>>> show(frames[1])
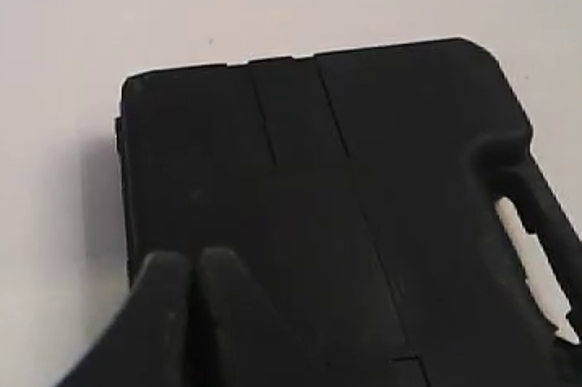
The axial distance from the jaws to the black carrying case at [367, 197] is twenty-five centimetres.
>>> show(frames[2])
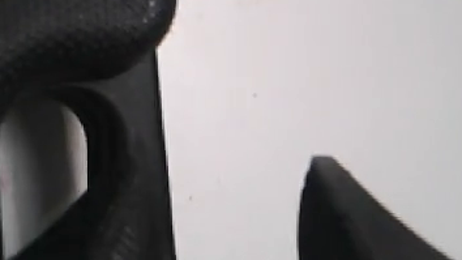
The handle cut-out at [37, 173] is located seven centimetres from the end effector's fingertips.
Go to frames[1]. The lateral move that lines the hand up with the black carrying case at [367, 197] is nine centimetres to the right.
